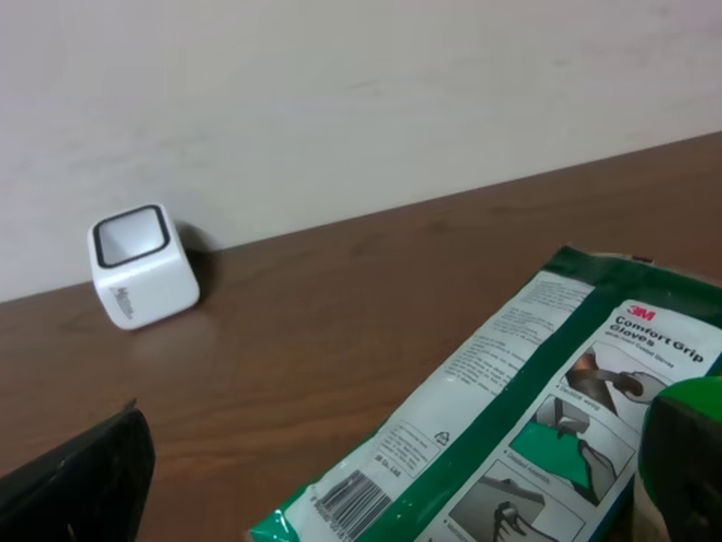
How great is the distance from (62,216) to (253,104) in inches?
10.47

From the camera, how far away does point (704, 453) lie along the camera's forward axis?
0.244ft

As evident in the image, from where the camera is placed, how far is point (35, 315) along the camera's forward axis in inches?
23.34

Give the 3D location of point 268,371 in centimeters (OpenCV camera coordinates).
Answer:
(-7.4, 8.1, 40.0)

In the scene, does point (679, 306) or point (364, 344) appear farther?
point (364, 344)

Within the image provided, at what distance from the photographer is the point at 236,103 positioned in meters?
0.543

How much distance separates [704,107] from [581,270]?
429mm

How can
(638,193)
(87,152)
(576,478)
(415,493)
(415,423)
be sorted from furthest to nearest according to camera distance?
(87,152) → (638,193) → (415,423) → (415,493) → (576,478)

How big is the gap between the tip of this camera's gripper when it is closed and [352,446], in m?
0.234

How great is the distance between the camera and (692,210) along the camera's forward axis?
45.9cm

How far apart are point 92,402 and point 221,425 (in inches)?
5.36

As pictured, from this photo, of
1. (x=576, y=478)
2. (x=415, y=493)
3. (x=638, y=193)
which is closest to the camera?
(x=576, y=478)

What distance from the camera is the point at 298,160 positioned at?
0.581 meters

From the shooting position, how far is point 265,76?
20.90 inches

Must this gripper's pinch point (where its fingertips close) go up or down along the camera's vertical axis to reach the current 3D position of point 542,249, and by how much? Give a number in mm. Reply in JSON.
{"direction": "up", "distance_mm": 56}

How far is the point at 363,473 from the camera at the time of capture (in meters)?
0.269

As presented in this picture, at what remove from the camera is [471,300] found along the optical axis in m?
0.418

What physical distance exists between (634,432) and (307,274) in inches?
14.03

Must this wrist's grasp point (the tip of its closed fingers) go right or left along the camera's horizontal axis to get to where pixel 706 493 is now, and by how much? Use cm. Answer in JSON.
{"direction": "right", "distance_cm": 5.1}

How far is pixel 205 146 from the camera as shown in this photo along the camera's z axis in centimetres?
56.4

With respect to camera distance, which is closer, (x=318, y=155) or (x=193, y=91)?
(x=193, y=91)

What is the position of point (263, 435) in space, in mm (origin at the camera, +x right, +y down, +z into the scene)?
(-66, 114, 341)

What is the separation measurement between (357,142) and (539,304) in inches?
13.20

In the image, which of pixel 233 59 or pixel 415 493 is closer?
pixel 415 493

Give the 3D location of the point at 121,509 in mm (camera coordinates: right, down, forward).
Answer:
(-42, 42, 88)

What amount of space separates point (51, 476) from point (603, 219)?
0.509 m

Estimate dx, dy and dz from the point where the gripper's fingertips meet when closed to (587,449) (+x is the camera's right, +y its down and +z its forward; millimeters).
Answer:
(107, 54, 140)
